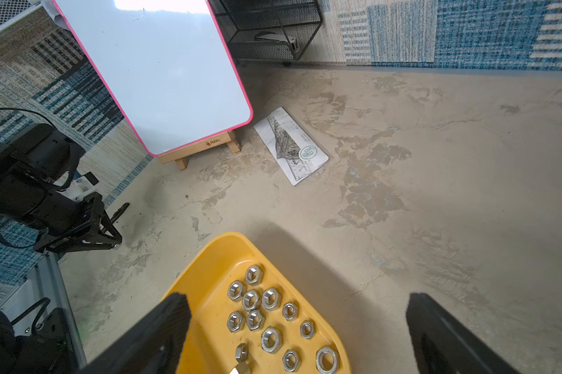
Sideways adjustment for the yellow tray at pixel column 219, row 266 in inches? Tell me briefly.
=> 4.8 inches left, roughly.
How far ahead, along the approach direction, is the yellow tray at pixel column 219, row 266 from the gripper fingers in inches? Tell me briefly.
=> Roughly 7.8 inches ahead of the tips.
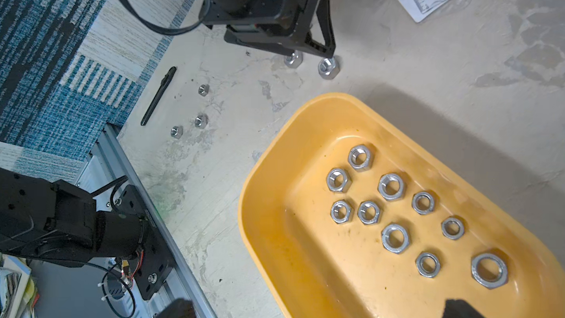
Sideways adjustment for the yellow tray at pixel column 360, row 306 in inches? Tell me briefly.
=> 1.5 inches right, roughly.
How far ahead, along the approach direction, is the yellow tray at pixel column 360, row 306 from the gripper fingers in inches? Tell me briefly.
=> Roughly 4.2 inches ahead of the tips.
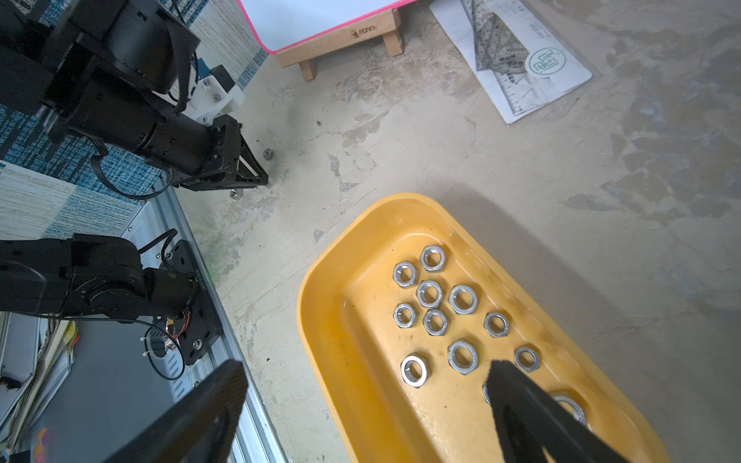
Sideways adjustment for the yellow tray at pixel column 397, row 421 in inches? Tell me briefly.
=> 1.1 inches right, roughly.
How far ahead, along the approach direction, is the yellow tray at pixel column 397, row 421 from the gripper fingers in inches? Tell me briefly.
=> Roughly 3.0 inches ahead of the tips.
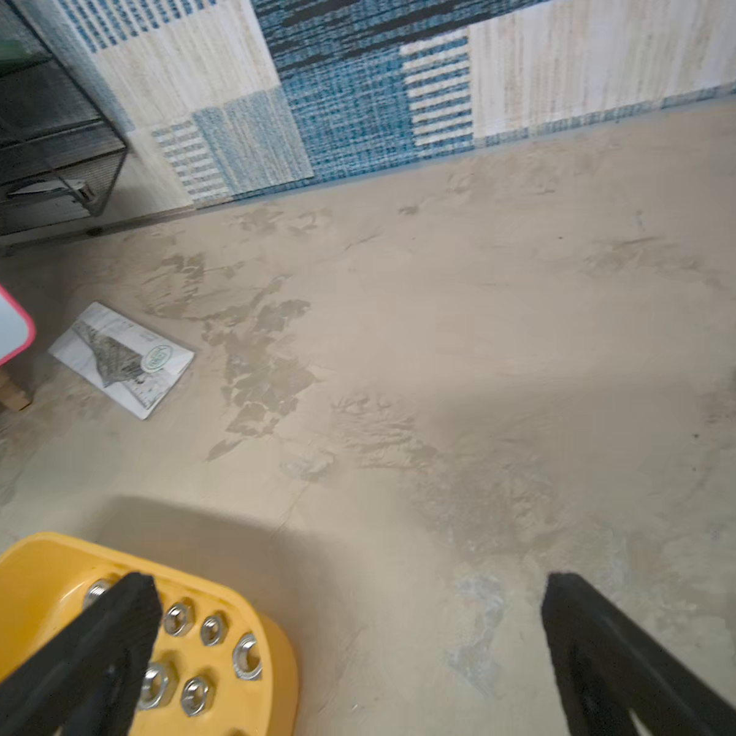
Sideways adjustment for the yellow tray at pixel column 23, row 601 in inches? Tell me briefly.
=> 9.9 inches left, roughly.
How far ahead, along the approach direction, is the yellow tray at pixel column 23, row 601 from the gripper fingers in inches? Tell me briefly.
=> Roughly 5.6 inches ahead of the tips.
